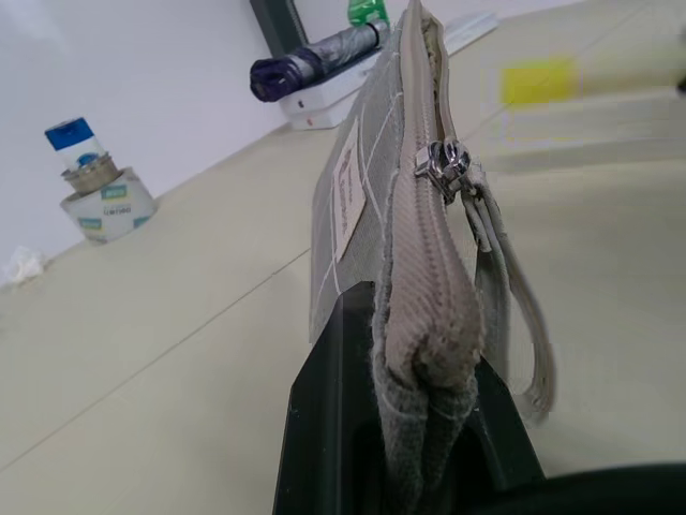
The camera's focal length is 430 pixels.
the depth at pixel [18, 262], in mm? No need to be exact. 494 millimeters.
the depth at the pouch at [371, 204], in mm? No need to be exact. 125 millimeters.
the depth at pixel [117, 392], in mm? No need to be exact. 251 millimeters.
the depth at pixel [18, 488], in mm? No need to be exact. 214 millimeters.
